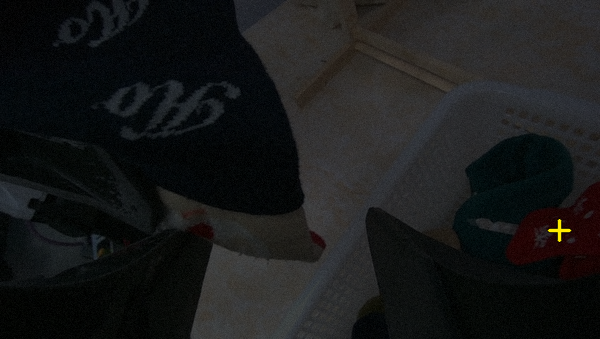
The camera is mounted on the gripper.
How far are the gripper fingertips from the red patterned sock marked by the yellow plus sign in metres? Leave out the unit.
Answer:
0.199
